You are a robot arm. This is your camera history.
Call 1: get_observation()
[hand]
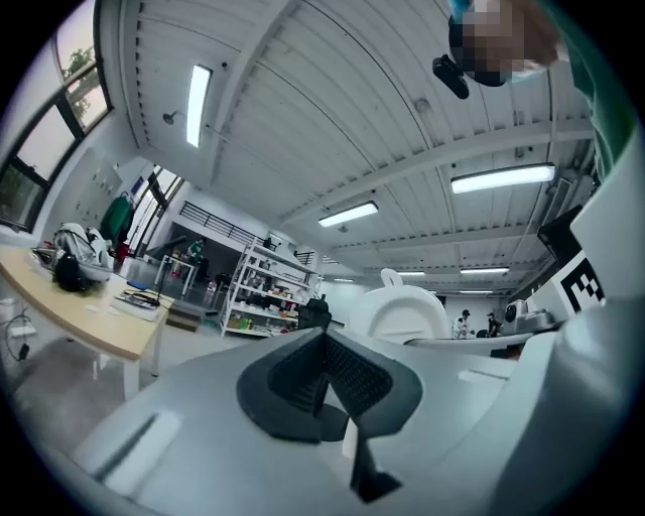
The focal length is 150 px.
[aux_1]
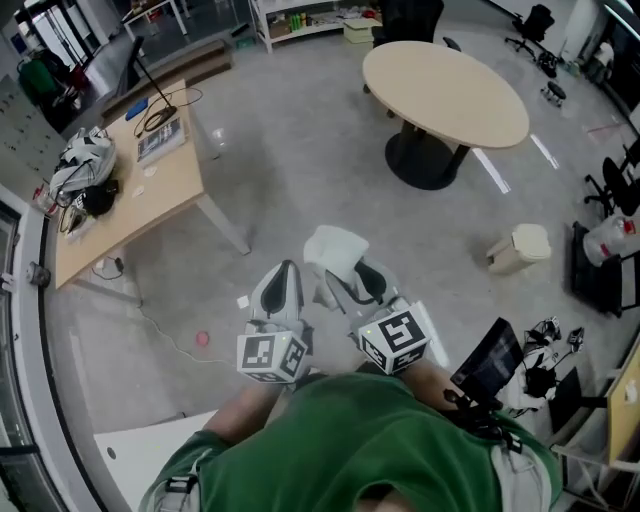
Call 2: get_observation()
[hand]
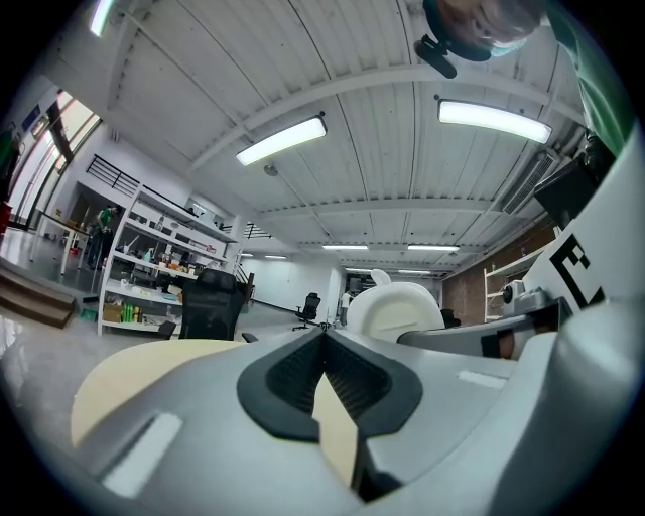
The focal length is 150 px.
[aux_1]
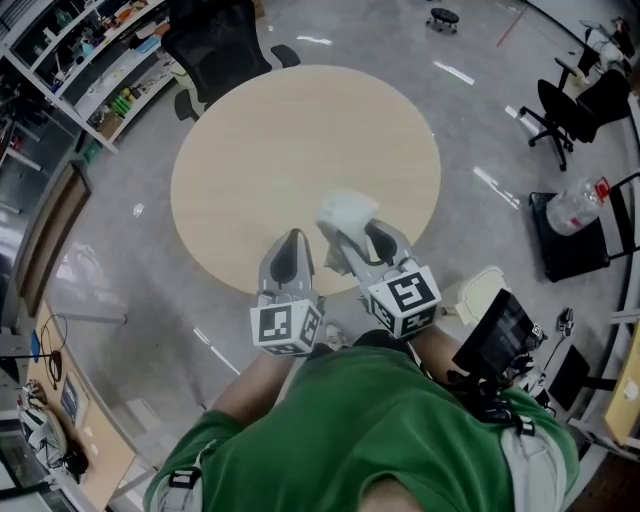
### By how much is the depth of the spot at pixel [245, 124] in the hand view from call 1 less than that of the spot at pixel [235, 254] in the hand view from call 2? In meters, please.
1.37 m.

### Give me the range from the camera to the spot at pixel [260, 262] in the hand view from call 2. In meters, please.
5.82 m.

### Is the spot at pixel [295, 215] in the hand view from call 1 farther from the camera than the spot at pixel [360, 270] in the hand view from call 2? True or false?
False.

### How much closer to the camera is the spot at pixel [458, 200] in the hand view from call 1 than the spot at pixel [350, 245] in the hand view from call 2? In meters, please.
2.10 m.

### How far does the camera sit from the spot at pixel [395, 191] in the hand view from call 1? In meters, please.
2.07 m.

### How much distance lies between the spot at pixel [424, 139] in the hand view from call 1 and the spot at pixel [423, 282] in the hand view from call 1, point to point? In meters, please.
5.47 m.

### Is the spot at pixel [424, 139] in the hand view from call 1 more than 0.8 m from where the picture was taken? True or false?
True.

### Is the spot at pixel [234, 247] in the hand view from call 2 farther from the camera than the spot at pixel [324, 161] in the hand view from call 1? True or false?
True.

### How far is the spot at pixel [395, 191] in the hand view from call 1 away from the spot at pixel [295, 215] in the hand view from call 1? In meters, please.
2.04 m.

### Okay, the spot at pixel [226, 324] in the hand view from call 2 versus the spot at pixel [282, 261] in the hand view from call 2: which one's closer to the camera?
The spot at pixel [226, 324] in the hand view from call 2.

